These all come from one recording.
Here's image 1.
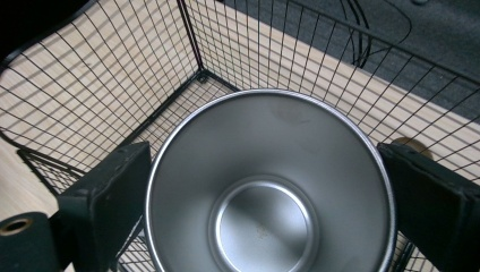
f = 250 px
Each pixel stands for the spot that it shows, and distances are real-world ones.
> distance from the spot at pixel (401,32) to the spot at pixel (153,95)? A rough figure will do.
roughly 126 cm
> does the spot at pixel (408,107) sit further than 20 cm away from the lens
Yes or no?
yes
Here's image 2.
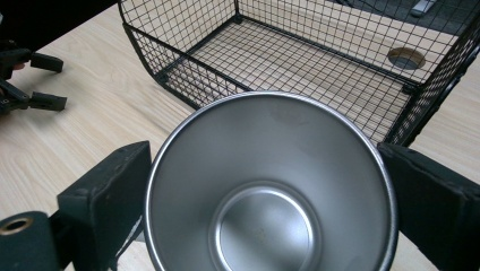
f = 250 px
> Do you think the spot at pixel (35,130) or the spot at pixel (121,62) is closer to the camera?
the spot at pixel (35,130)
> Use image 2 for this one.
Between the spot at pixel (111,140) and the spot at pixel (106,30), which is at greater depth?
the spot at pixel (106,30)
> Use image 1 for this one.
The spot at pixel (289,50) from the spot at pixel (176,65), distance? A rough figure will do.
roughly 16 cm
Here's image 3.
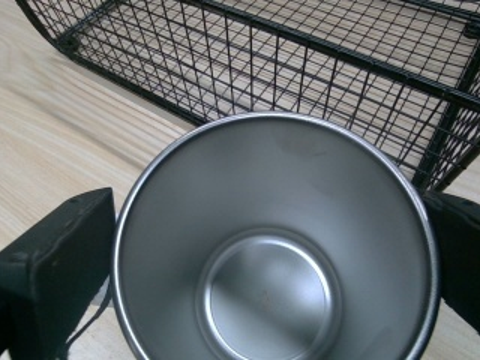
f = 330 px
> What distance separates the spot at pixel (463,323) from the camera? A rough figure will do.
roughly 16 cm
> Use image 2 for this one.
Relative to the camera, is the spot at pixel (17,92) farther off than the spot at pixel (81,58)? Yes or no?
no
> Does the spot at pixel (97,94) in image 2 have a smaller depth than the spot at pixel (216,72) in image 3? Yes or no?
no
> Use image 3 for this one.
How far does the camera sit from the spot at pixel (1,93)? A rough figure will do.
roughly 27 cm
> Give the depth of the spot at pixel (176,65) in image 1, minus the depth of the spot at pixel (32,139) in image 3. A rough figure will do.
11 cm
